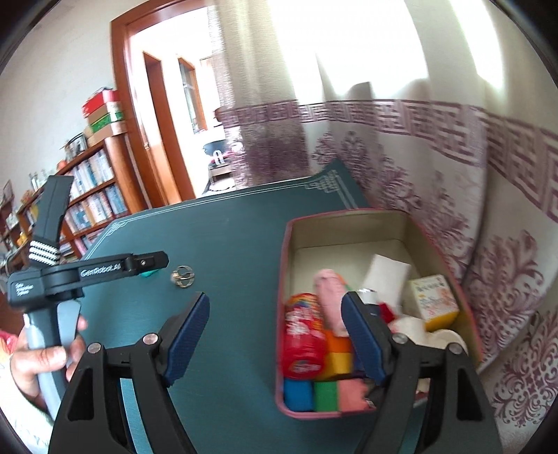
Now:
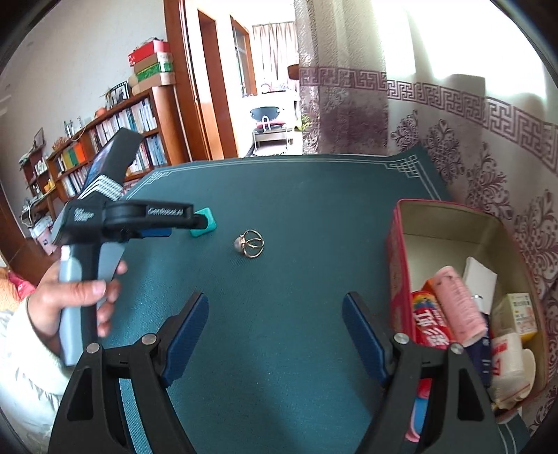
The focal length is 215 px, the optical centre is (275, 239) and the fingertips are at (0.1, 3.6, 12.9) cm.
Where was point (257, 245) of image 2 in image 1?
[188, 277]
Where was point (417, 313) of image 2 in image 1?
[290, 312]
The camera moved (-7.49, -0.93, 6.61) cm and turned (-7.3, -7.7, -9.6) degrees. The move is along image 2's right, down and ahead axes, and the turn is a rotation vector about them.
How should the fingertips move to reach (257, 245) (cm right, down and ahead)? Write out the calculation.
Match in image 1: (188, 277)
Lens distortion: too large to triangulate
Estimated depth ≈ 27.6 cm
Right of the camera = (x − centre x) × depth / focal length = (257 − 275) × 27.6 / 215 = -2.3 cm
Down from the camera = (y − centre y) × depth / focal length = (245 − 239) × 27.6 / 215 = 0.8 cm
Offset = (right, down, depth) − fingertips = (-2.3, 0.8, 27.6) − (0.1, 3.6, 12.9) = (-2.4, -2.8, 14.7) cm
Would closing now pinch that exact spot? no
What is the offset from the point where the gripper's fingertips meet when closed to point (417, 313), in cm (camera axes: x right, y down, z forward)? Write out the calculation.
Match in image 1: (290, 312)
Lens distortion: too large to triangulate
Estimated depth ≈ 12.8 cm
Right of the camera ≈ 10.6 cm
Down from the camera ≈ 5.5 cm
Offset = (right, down, depth) − fingertips = (10.6, 5.5, 12.8) − (0.1, 3.6, 12.9) = (10.5, 1.9, -0.1) cm
Would closing now pinch that exact spot? no
